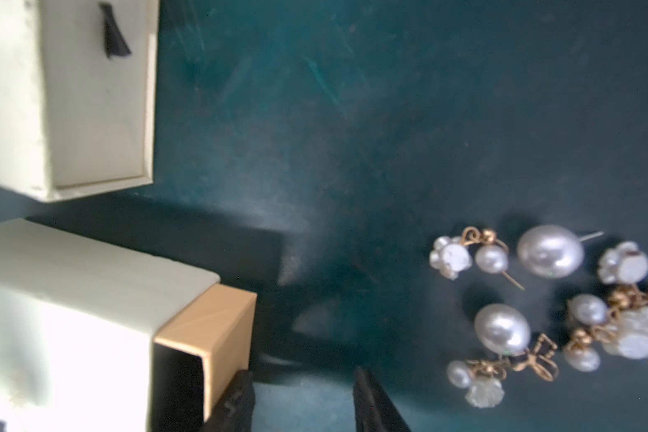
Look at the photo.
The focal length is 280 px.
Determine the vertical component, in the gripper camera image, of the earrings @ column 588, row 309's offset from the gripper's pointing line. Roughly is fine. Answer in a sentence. It's 31 millimeters up.
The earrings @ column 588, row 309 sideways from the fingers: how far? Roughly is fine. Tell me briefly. Approximately 87 millimeters to the right.
